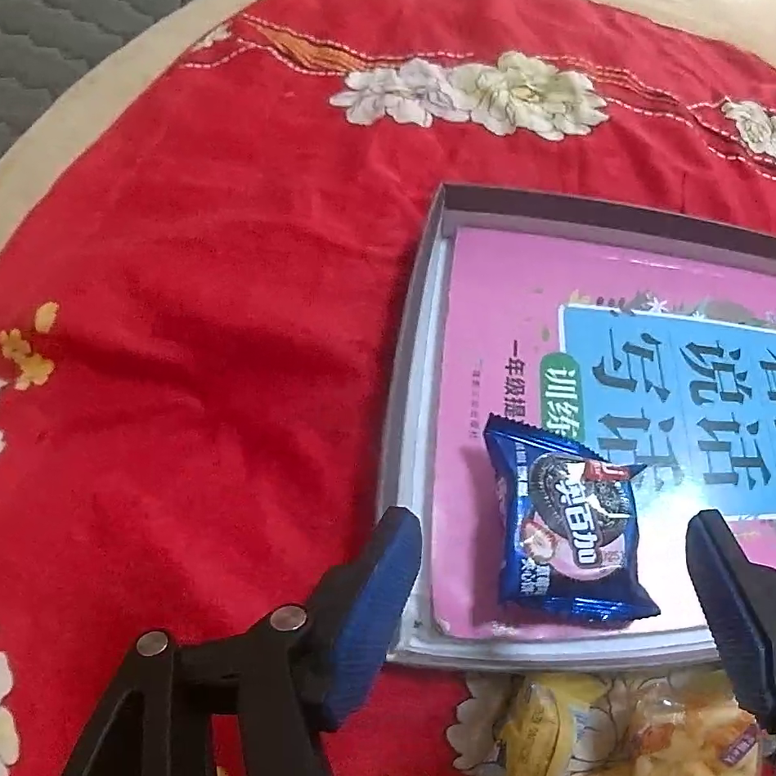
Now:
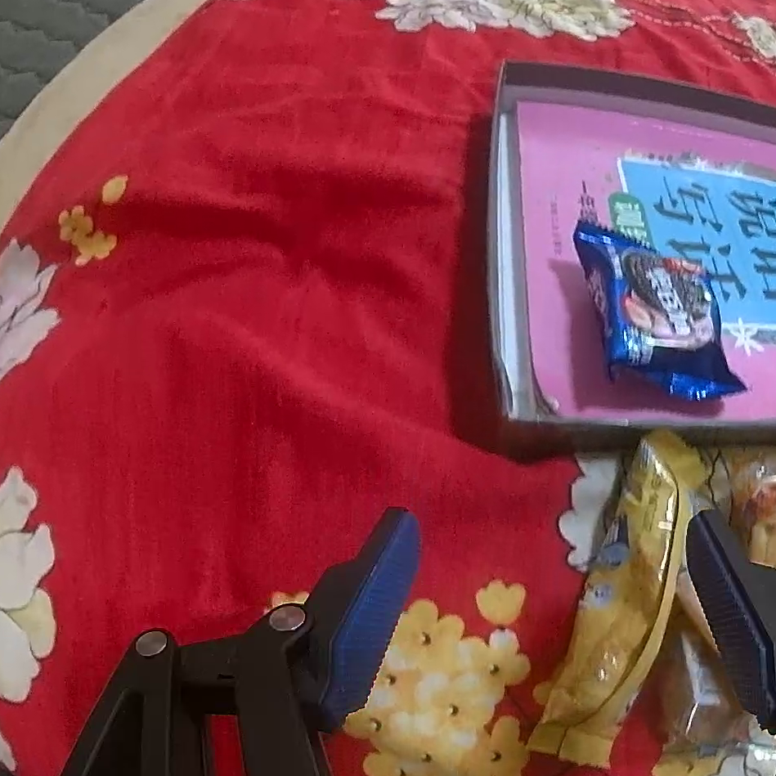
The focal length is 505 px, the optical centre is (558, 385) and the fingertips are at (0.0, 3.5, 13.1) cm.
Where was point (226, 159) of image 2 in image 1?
[144, 293]
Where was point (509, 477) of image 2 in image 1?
[397, 694]
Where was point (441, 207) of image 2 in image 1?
[349, 381]
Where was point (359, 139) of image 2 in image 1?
[276, 279]
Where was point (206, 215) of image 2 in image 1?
[126, 359]
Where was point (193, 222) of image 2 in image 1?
[116, 363]
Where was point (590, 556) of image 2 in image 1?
[474, 763]
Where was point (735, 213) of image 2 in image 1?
[688, 372]
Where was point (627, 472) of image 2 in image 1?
[514, 696]
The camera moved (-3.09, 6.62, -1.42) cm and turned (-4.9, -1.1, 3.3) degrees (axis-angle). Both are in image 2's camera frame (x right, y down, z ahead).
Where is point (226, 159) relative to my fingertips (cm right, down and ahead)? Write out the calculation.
Same point in image 1: (144, 293)
Lens distortion: too large to triangulate
Depth by eye ≈ 19.8 cm
Right of the camera ≈ -17.0 cm
Down from the camera ≈ -11.6 cm
From the fingertips = (right, down, depth) - fingertips = (-17.0, -11.6, 19.8) - (0.0, 3.5, 13.1) = (-17.0, -15.1, 6.7) cm
If I closed now, would that point be between the fingertips? no
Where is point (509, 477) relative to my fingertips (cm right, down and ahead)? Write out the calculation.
Same point in image 1: (397, 694)
Lens distortion: too large to triangulate
Depth by eye ≈ 16.9 cm
Right of the camera = (x - centre x) * depth / focal length = (509 - 558) * 16.9 / 505 = -1.6 cm
Down from the camera = (y - centre y) * depth / focal length = (477 - 385) * 16.9 / 505 = 3.1 cm
From the fingertips = (right, down, depth) - fingertips = (-1.6, 3.1, 16.9) - (0.0, 3.5, 13.1) = (-1.6, -0.4, 3.8) cm
If I closed now, would that point be between the fingertips? no
